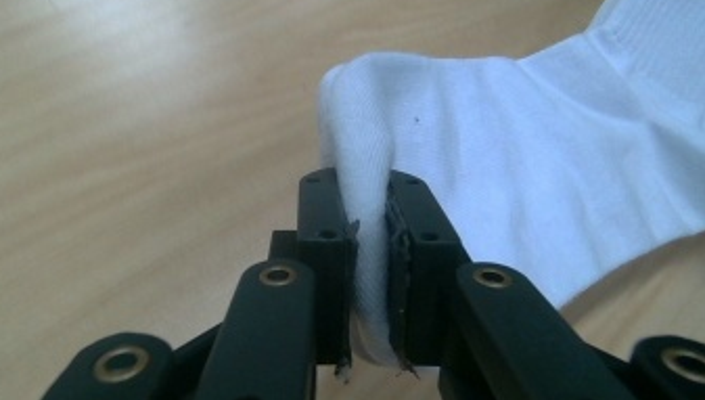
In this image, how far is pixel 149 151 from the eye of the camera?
0.185m

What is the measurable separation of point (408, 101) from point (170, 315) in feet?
0.346

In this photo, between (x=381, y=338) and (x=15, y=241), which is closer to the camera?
(x=381, y=338)

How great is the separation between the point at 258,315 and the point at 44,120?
0.581 feet

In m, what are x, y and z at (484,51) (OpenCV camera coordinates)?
(0.067, -0.076, 0.239)

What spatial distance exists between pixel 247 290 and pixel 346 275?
20 mm

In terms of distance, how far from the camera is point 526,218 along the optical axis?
0.136 metres

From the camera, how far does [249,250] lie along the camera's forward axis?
167mm

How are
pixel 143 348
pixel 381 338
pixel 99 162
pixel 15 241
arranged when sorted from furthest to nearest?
pixel 99 162
pixel 15 241
pixel 381 338
pixel 143 348

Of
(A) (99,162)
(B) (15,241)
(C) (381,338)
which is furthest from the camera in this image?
(A) (99,162)

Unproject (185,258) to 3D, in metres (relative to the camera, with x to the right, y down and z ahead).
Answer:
(-0.062, 0.022, 0.162)

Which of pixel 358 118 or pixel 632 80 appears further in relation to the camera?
pixel 632 80

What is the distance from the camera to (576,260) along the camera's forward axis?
135mm

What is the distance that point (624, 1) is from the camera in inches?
7.60

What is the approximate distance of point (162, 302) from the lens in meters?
0.153

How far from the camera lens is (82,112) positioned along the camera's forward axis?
0.192m

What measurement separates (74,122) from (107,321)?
0.305ft

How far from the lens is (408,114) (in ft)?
0.413

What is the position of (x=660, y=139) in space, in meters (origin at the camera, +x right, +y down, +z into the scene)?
(0.116, -0.023, 0.178)

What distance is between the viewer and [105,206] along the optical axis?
0.555 ft

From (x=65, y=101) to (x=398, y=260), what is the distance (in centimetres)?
18.0

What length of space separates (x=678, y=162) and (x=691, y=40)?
0.056 m

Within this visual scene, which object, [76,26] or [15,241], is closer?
[15,241]
